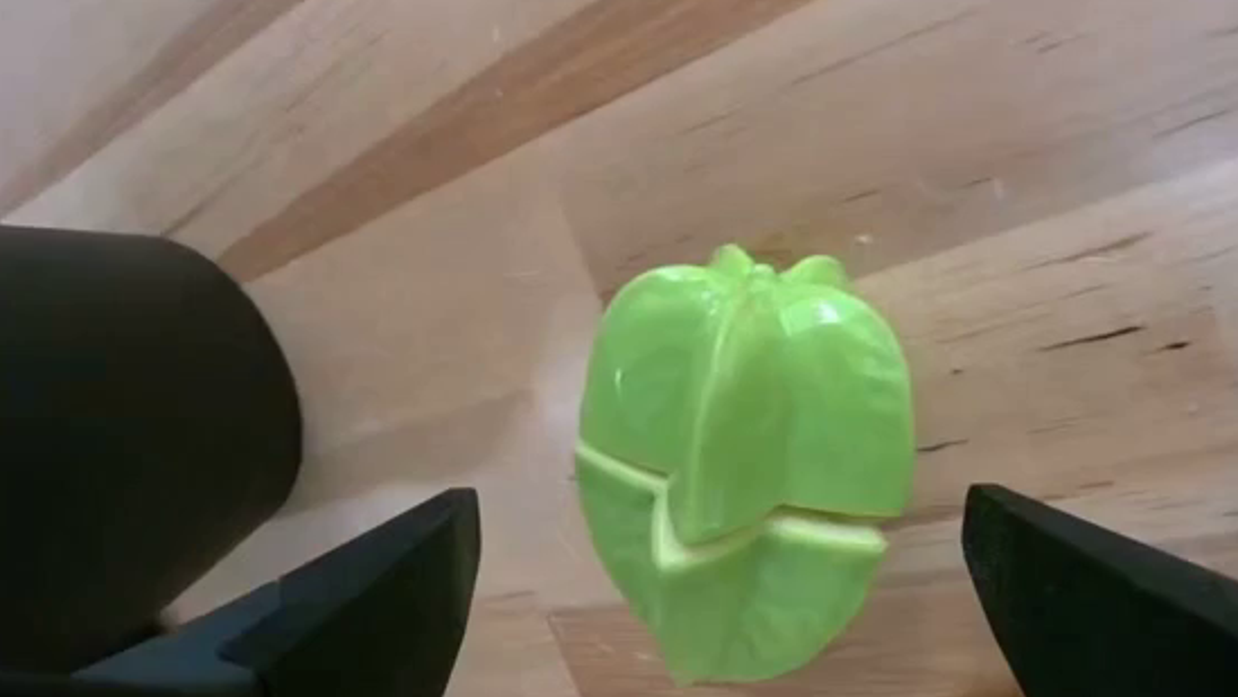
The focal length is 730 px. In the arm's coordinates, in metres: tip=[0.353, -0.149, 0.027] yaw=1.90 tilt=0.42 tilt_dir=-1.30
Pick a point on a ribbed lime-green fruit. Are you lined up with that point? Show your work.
Ribbed lime-green fruit: at (747, 492)
Where the gripper would land: (730, 515)
Gap right in the image: about 0.003 m
Gap up in the image: about 0.006 m
Image right, in the arm's axes = (cos(yaw), sin(yaw)) = (cos(1.90), sin(1.90)) = (-0.323, 0.946)
Image up, in the arm's axes = (-sin(yaw), cos(yaw)) = (-0.946, -0.323)
Move = gap right * image right + gap up * image up = 0.003 * (-0.323, 0.946) + 0.006 * (-0.946, -0.323) = (-0.007, 0.001) m
New position = tip + move = (0.353, -0.149) + (-0.007, 0.001) = (0.346, -0.148) m
Distance to move = sqrt((-0.007)^2 + 0.001^2) = 0.007 m
Lined up (within 0.02 m)? 0.007 < 0.02, so yes
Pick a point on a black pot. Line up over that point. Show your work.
Black pot: at (84, 411)
Where the gripper would land: (730, 515)
Gap right in the image: about -0.113 m
Gap up in the image: about 0.008 m
Image right, in the arm's axes = (cos(yaw), sin(yaw)) = (cos(1.90), sin(1.90)) = (-0.323, 0.946)
Image up, in the arm's axes = (-sin(yaw), cos(yaw)) = (-0.946, -0.323)
Move = gap right * image right + gap up * image up = -0.113 * (-0.323, 0.946) + 0.008 * (-0.946, -0.323) = (0.029, -0.109) m
New position = tip + move = (0.353, -0.149) + (0.029, -0.109) = (0.382, -0.258) m
Distance to move = sqrt(0.029^2 + (-0.109)^2) = 0.113 m
Lined up before the move (within 0.02 m)? 0.113 >= 0.02, so no
